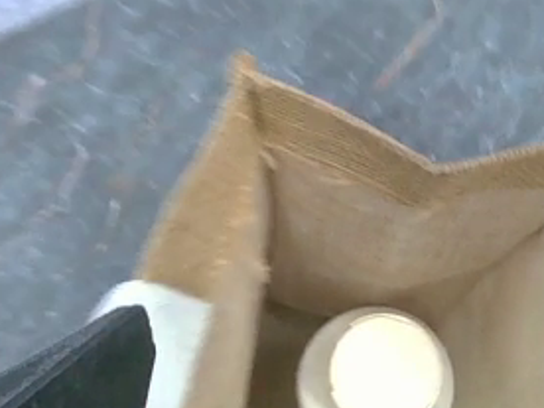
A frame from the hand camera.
<question>Which of the point at (54, 138) and the point at (294, 97) is at the front, depth-wise?</question>
<answer>Of the point at (54, 138) and the point at (294, 97), nearest the camera position is the point at (294, 97).</answer>
<question>When you look at this picture and think about how far things are from the camera, which would you say is nearer, the point at (395, 196) or the point at (513, 135)?</question>
<answer>The point at (395, 196) and the point at (513, 135) differ in depth, and the closer of them is the point at (395, 196).</answer>
<question>What's the depth of the point at (290, 259) in this frame?</question>
<answer>Along the camera's viewing axis, the point at (290, 259) is 34.9 cm out.</answer>
<question>Tell me how far it is between the point at (294, 97) and the point at (513, 135).</question>
<answer>The straight-line distance between the point at (294, 97) and the point at (513, 135) is 32.5 cm.</answer>
<question>Now find how far the point at (204, 377) is from the point at (290, 259).</question>
<answer>As the crow flies, the point at (290, 259) to the point at (204, 377) is 10.6 cm.</answer>
<question>Verify: the point at (204, 377) has smaller depth from the camera than the point at (28, 308). Return a boolean.</question>
<answer>True</answer>
<question>How much is the distance from the point at (54, 138) to the point at (28, 308)?</question>
<answer>A straight line from the point at (54, 138) to the point at (28, 308) would be 11.2 cm long.</answer>
